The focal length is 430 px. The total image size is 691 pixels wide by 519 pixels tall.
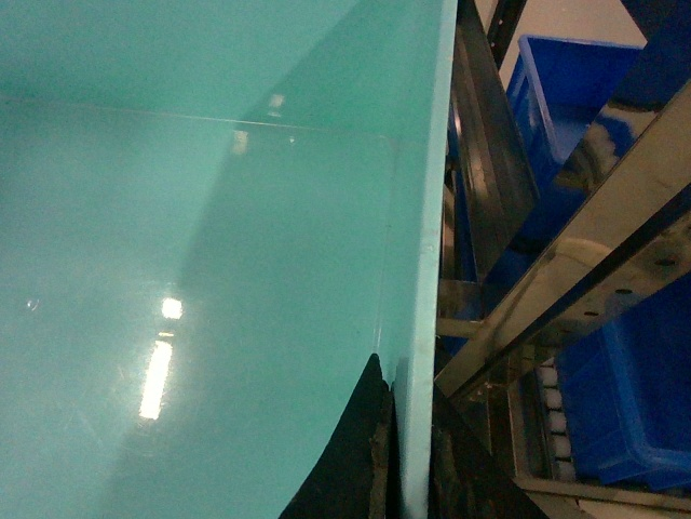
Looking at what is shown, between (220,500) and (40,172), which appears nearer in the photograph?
(220,500)

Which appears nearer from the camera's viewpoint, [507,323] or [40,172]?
[40,172]

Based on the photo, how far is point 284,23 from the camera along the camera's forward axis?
0.535 feet

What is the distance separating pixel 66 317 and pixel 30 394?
0.102 feet

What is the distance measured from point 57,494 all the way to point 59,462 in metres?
0.011

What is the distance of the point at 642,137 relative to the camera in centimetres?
18.8

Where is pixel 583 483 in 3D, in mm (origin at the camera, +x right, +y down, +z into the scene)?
(332, 314, 634)

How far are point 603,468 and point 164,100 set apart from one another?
2.145 feet

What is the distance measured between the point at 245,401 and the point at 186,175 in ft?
0.351

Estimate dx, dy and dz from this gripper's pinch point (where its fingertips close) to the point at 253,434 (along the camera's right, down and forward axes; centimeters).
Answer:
(-4.7, 3.9, 6.2)

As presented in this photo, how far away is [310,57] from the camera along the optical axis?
0.575 feet

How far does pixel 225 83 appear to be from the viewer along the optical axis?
193 millimetres

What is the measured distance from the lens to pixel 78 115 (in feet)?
0.699

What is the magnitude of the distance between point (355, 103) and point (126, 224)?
11.5 cm

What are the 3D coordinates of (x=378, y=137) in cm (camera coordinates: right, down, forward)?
(1.1, -6.3, 20.9)

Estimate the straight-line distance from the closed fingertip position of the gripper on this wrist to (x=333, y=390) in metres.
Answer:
0.075

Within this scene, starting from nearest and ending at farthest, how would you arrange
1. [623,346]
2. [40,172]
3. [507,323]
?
[40,172], [507,323], [623,346]

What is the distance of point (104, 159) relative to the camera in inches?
8.05

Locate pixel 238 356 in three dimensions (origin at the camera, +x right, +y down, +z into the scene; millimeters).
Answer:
(-47, 35, 174)

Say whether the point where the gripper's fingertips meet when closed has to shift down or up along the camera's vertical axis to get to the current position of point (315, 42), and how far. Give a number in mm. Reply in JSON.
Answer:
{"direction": "up", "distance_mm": 110}

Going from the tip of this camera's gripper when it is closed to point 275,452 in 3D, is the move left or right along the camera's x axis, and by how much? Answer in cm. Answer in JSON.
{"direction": "left", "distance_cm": 3.8}

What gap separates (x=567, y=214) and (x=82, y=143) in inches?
10.63

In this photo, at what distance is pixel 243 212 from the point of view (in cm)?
19.7

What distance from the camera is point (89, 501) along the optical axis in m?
0.154

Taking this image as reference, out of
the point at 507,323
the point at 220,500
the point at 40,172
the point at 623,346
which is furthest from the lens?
the point at 623,346

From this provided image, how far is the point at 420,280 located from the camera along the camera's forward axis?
82 millimetres

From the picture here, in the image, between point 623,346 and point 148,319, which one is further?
point 623,346
